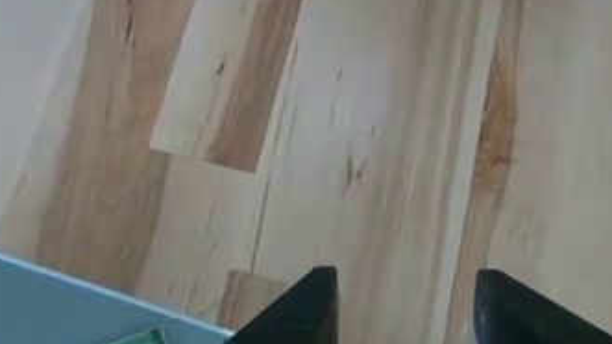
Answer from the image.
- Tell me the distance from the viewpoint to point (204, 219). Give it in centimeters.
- 23.9 centimeters
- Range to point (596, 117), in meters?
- 0.256 meters
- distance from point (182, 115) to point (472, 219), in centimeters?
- 12.6 centimeters
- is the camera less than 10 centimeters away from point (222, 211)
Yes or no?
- no
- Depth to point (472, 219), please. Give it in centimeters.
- 24.2 centimeters
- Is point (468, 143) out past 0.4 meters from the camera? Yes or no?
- no
